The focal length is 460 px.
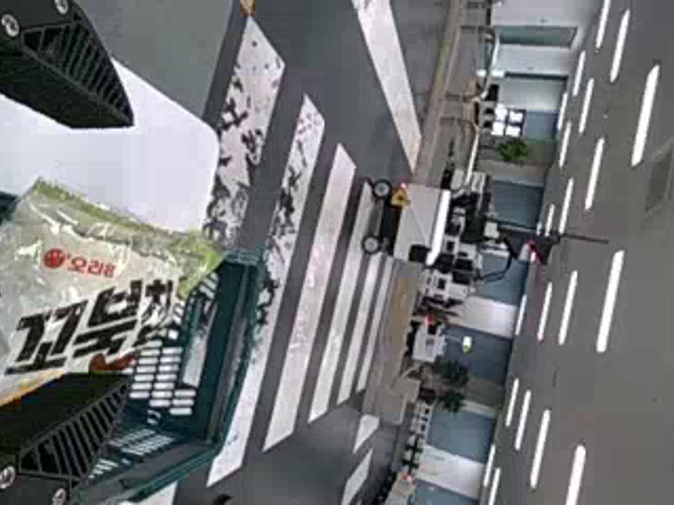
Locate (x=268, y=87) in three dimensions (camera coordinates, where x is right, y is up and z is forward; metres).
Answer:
(-0.334, 0.800, 2.180)

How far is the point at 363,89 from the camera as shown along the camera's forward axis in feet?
11.720

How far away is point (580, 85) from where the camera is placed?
37.884 feet

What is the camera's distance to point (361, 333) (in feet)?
17.453

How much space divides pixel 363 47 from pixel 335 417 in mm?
3677

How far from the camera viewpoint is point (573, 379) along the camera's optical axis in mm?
6654

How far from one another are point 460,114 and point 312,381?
507.3 cm

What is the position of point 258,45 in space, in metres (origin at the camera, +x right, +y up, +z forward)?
(-0.358, 0.936, 2.022)

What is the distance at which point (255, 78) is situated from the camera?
6.742ft

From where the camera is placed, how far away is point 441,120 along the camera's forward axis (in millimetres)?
6779

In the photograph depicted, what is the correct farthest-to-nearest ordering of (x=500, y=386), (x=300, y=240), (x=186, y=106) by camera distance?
(x=500, y=386) > (x=300, y=240) > (x=186, y=106)

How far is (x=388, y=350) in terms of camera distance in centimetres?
693.3

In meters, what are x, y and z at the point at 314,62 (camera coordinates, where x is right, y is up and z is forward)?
(-0.132, 1.105, 2.630)

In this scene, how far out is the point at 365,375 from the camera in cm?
616.5

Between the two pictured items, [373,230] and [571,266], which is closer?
[373,230]

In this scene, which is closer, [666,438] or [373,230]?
[666,438]

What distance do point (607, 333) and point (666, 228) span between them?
1.573 meters

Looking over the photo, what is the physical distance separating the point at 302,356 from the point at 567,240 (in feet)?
24.105

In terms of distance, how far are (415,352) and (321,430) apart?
15.193 feet

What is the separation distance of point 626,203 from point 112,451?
6883 millimetres

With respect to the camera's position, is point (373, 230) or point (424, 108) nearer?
point (373, 230)

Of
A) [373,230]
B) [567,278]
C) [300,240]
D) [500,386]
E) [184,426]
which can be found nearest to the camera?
[184,426]

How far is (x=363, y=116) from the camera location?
3.716 meters
